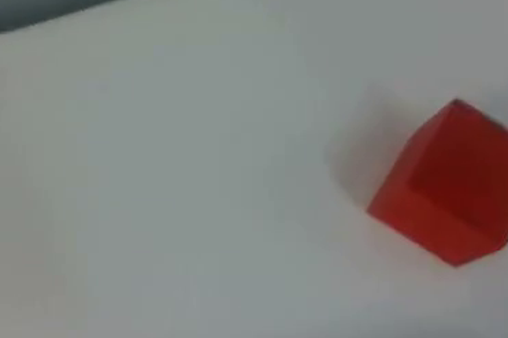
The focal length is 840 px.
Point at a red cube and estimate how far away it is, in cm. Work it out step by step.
Location: (459, 186)
Endpoints: (424, 247), (499, 124)
Apparent span = √((499 - 424)² + (247 - 124)²) = 144 px
Actual span ≈ 6.3 cm
Distance = focal length × actual span / apparent span = 840 × 6.3 / 144 = 36.8 cm
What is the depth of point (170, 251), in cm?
37.6
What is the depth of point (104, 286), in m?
0.368
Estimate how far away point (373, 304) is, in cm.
37.9
